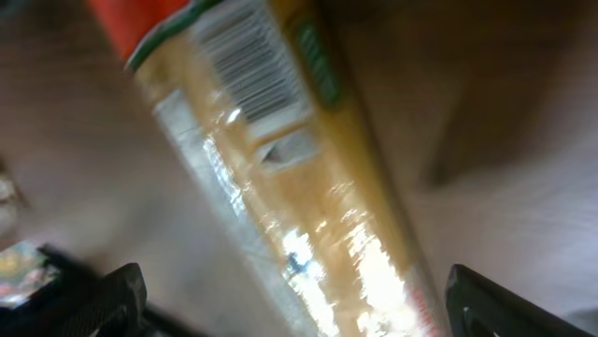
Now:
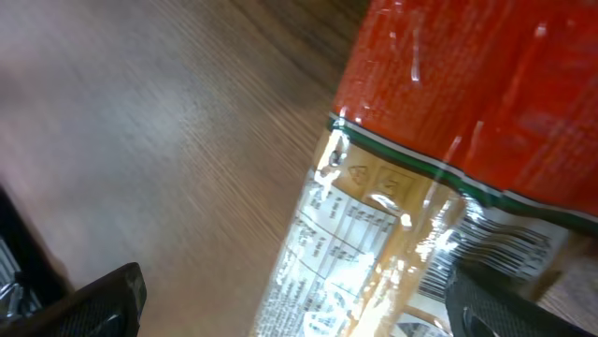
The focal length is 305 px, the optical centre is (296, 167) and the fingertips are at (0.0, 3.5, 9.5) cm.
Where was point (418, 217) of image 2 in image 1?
[185, 74]
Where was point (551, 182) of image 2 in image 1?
out of view
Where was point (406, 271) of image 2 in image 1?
[222, 121]
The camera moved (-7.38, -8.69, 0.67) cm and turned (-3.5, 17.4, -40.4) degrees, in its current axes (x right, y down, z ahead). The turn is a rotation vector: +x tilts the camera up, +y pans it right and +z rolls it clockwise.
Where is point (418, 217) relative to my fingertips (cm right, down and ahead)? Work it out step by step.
Match in image 1: (185, 74)
Lens distortion: small
With the camera's turn undone = (185, 74) rotated by (3.5, -17.4, 40.4) degrees = (183, -52)
Parallax in y = -52 − 217 = -269 px
Pixels from centre = -52 − 167 = -219 px
Depth = (focal length × move down − pixels from centre × move ahead) ÷ parallax = (305 × (-8.69) − (-219) × 0.67) ÷ (-269) = (-2650.45 − (-146.73)) ÷ (-269) = -2503.72 ÷ (-269) = 9.3 cm
Right of the camera = (x − centre x) × depth ÷ focal length = (418 − 296) × 9.3 ÷ 305 = 3.7 cm
Down from the camera = (y − centre y) × depth ÷ focal length = (217 − 167) × 9.3 ÷ 305 = 1.5 cm
From the fingertips = (right, down, depth) − fingertips = (3.7, 1.5, 9.3) − (0.0, 3.5, 9.5) = (3.7, -2.0, -0.2) cm
Between the fingers? no
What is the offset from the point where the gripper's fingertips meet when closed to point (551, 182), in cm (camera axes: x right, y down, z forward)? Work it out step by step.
Match in image 1: out of view, so can't triangulate
Depth by eye ≈ 7.5 cm
Right of the camera = (x − centre x) × depth ÷ focal length = (551 − 296) × 7.5 ÷ 305 = 6.3 cm
Down from the camera = (y − centre y) × depth ÷ focal length = (182 − 167) × 7.5 ÷ 305 = 0.4 cm
From the fingertips = (right, down, depth) − fingertips = (6.3, 0.4, 7.5) − (0.0, 3.5, 9.5) = (6.3, -3.1, -2.0) cm
Between the fingers? no
